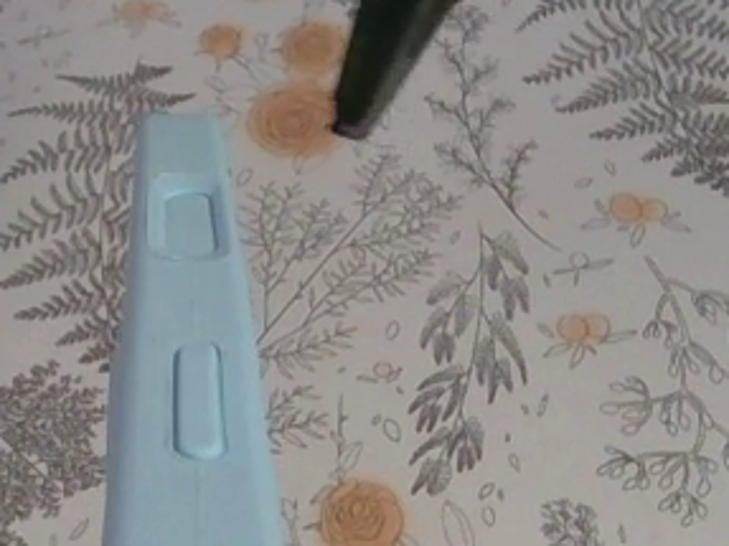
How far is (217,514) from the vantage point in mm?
81

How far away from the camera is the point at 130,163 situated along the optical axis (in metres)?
0.439

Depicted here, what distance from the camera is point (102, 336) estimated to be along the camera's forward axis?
392 mm

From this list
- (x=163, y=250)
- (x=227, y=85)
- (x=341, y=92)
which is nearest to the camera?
(x=163, y=250)

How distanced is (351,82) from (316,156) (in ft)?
0.884

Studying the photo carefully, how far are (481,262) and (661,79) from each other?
0.116 metres

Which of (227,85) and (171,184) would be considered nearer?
(171,184)

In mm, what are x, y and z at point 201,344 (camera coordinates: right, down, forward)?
(-15, 6, 97)

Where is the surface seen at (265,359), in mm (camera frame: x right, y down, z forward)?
(-36, 31, 389)

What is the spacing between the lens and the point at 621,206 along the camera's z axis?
1.418 ft

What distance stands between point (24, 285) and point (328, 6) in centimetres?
18.5

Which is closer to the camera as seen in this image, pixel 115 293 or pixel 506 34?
pixel 115 293

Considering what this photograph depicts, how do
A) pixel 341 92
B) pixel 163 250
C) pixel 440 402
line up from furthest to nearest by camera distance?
pixel 440 402, pixel 341 92, pixel 163 250

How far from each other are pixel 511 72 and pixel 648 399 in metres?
0.154

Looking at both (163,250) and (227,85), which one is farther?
(227,85)

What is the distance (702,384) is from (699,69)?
144 millimetres

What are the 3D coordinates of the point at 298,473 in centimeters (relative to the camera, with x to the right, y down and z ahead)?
(-2.3, 6.7, 36.4)

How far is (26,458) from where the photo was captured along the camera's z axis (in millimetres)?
362

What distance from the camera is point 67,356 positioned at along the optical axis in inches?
15.20

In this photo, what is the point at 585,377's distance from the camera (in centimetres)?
39.0

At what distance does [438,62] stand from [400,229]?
8.8 cm

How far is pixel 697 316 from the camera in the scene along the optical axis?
1.331ft

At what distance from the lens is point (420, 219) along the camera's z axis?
0.427 m
